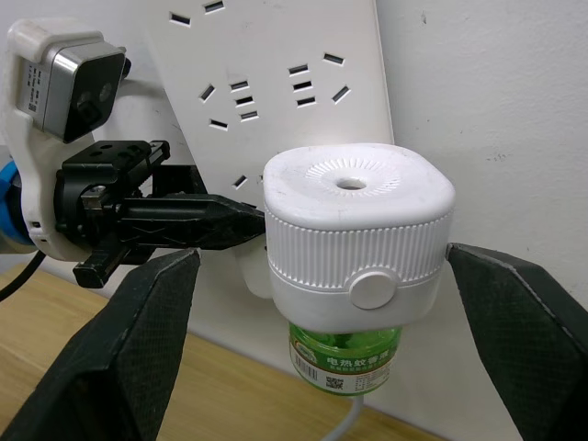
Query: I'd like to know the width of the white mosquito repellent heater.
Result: 0.051 m.
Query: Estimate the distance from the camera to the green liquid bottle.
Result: 0.125 m.
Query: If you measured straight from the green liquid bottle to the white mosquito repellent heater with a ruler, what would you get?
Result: 0.054 m.
